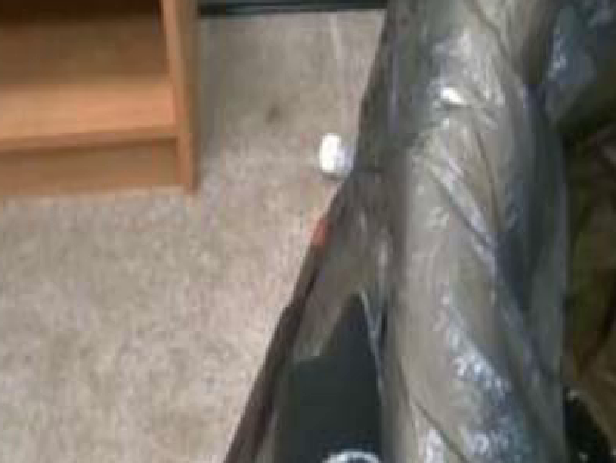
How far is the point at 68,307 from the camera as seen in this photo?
716 mm

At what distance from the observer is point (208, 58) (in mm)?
993

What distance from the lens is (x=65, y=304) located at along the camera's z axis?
719mm

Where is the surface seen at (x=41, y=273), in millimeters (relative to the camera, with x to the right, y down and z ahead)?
(-260, 32, 745)

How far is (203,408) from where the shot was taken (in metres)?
0.640

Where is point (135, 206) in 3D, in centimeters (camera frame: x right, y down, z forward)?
(-18.0, -1.7, 80.9)

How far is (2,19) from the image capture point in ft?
3.041

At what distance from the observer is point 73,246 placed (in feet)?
2.528

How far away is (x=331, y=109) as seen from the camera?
36.30 inches

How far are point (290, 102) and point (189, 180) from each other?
0.553ft

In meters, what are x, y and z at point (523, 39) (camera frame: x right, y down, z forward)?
(0.033, -0.021, 0.118)

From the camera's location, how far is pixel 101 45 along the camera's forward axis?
2.924 ft

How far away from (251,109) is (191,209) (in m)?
0.158

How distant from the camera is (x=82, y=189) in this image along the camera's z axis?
82.1cm
